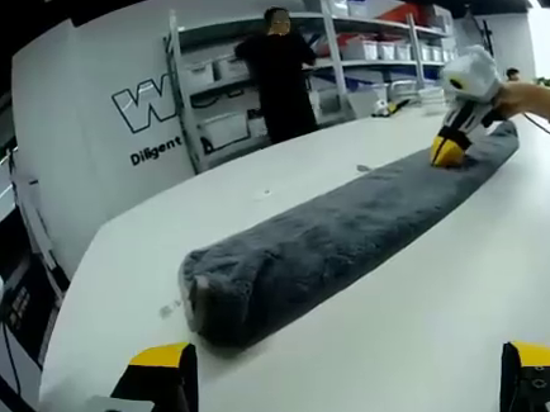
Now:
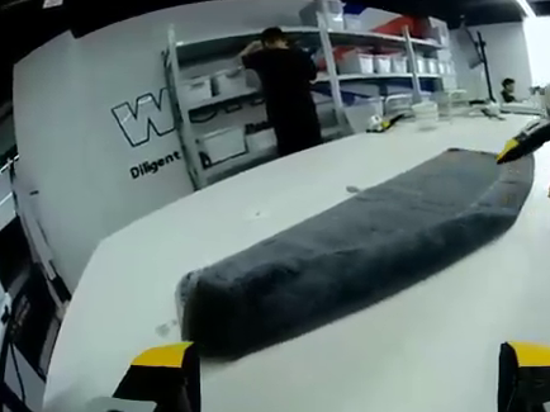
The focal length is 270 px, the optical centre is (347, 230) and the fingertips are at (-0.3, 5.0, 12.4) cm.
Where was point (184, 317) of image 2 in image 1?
[188, 298]
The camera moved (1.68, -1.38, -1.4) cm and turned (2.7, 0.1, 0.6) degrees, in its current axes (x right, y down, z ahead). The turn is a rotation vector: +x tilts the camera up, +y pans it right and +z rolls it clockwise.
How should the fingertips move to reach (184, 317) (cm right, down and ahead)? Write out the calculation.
Match in image 1: (188, 298)
Lens distortion: too large to triangulate
Depth: about 18.6 cm
Right of the camera: about -13.6 cm
Down from the camera: about 7.3 cm
Offset = (right, down, depth) - fingertips = (-13.6, 7.3, 18.6) - (-0.3, 5.0, 12.4) = (-13.3, 2.3, 6.2) cm
Between the fingers? no
